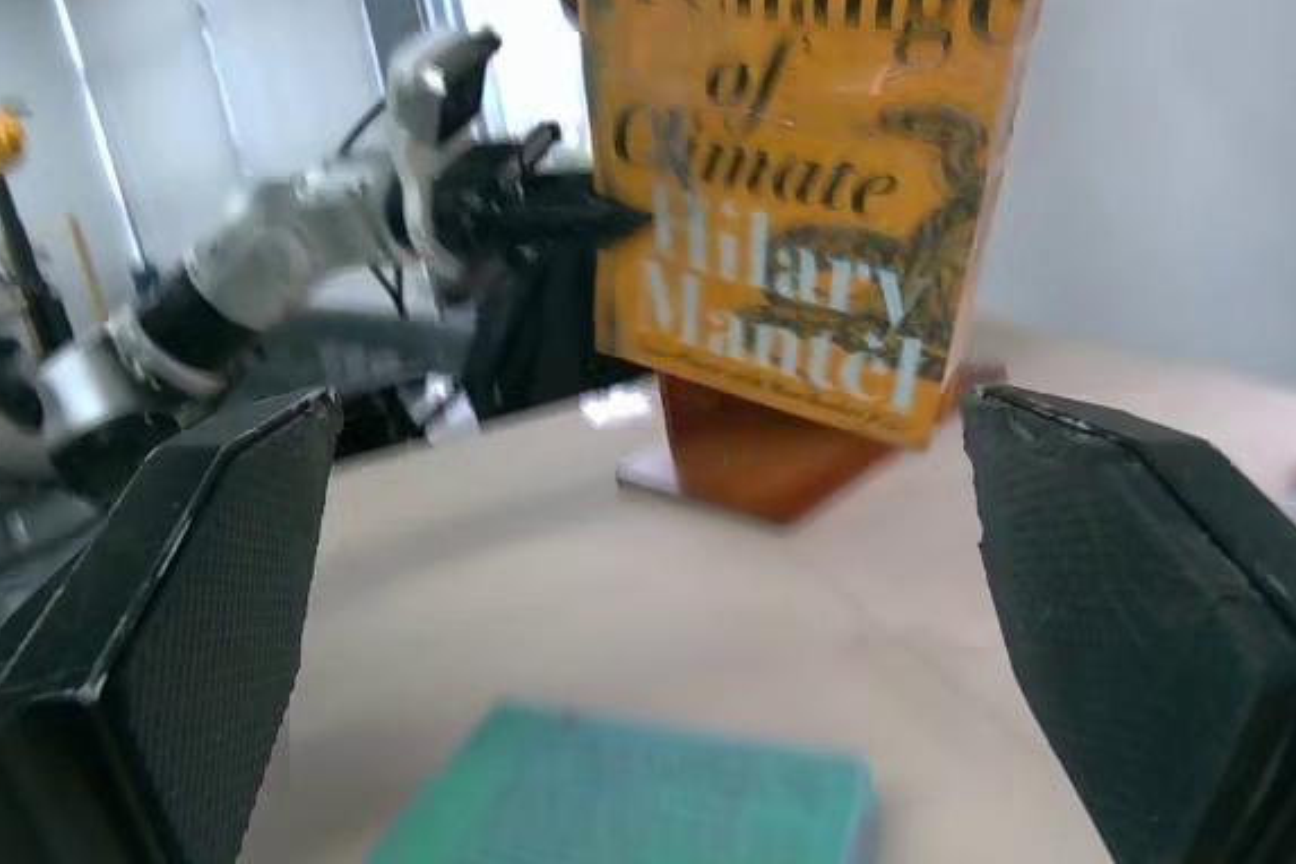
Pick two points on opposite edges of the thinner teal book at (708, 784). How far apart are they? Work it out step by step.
True size ≈ 15.1 cm
Opposite edges: (430, 784), (871, 784)
Size in pixels = 871 - 430 = 441 px
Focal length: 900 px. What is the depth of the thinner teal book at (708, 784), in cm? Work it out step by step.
Distance from the camera = focal length × true size / size in pixels = 900 × 15.1 / 441 = 30.8 cm
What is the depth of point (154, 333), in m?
0.468
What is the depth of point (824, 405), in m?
0.393
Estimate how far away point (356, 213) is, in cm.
45.7
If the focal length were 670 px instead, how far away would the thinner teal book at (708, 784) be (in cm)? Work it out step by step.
Distance from the camera = focal length × true size / size in pixels = 670 × 15.1 / 441 = 22.9 cm
